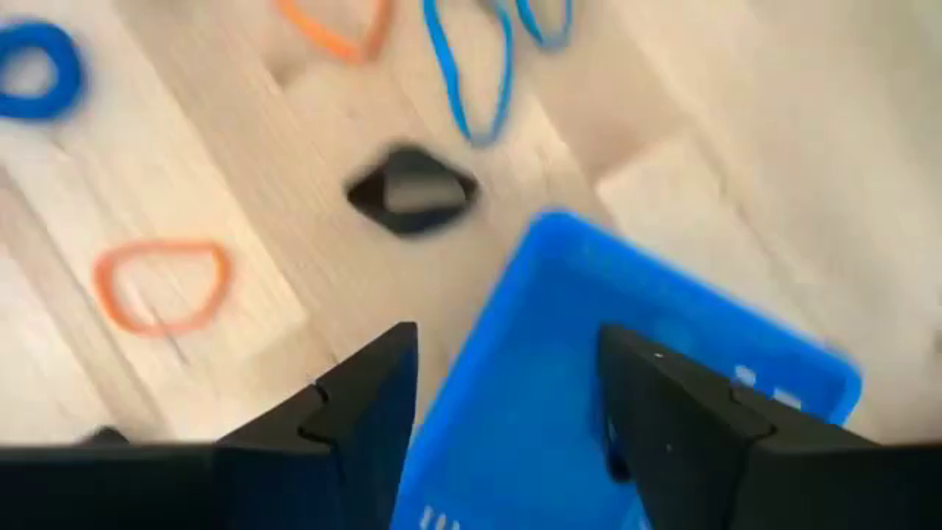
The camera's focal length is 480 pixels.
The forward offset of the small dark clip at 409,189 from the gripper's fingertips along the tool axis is 4.5 inches.
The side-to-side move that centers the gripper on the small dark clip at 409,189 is 1.5 inches left.
